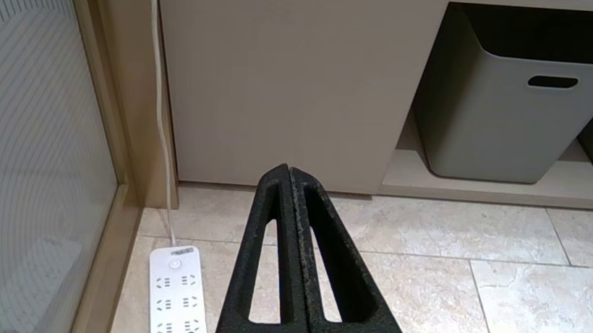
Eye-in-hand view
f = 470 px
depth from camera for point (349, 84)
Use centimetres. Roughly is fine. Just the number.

78

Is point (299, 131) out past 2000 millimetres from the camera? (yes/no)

no

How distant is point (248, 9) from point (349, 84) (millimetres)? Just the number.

201

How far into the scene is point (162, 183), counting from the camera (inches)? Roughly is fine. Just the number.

34

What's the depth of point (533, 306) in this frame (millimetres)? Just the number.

851

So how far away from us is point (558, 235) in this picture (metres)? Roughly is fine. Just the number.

0.98

